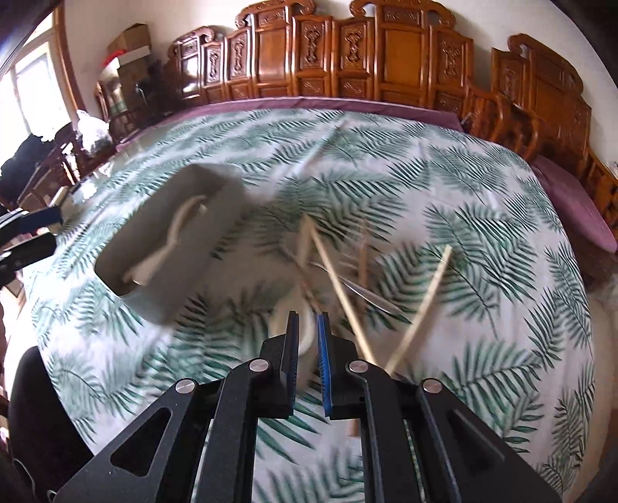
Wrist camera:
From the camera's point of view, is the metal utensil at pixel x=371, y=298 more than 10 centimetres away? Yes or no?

yes

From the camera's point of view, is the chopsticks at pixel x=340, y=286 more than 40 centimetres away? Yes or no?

no

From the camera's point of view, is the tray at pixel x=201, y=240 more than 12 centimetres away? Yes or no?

yes

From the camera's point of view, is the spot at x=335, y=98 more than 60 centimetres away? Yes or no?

yes

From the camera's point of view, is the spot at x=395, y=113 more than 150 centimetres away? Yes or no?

no

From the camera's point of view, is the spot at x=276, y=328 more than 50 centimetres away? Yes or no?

no

